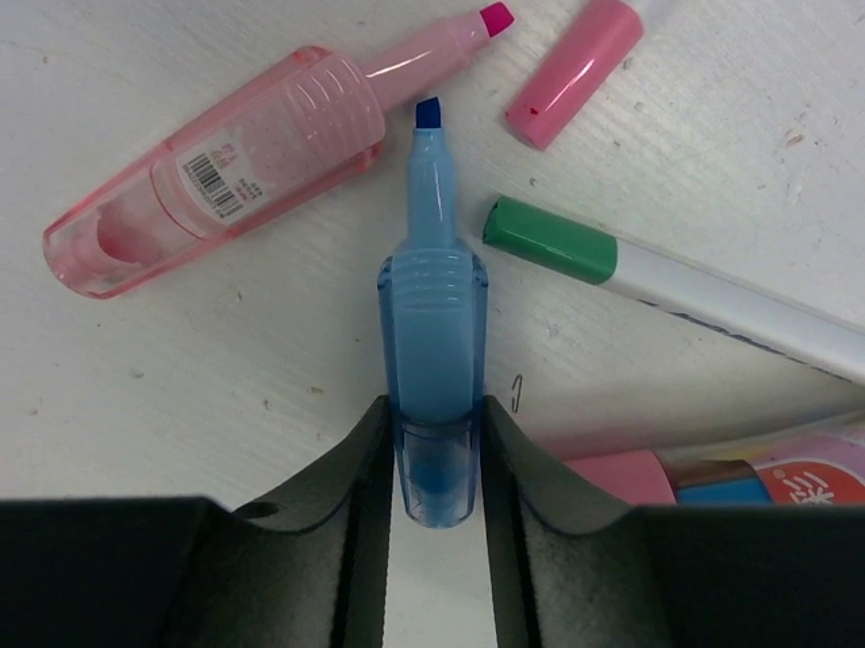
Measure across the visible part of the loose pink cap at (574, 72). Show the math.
Actual span ≈ 1.2 cm
Opposite edges: (551, 52), (595, 89)
Apparent span = sqrt((595 - 551)^2 + (89 - 52)^2) = 57 px
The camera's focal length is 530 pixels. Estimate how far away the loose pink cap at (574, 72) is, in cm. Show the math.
Distance from the camera = focal length * actual span / apparent span = 530 * 1.2 / 57 = 11.2 cm
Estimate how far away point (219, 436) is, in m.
0.156
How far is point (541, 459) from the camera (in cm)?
9.7
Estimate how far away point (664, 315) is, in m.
0.139
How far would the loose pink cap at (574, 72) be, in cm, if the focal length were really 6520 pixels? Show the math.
Distance from the camera = focal length * actual span / apparent span = 6520 * 1.2 / 57 = 137.3 cm
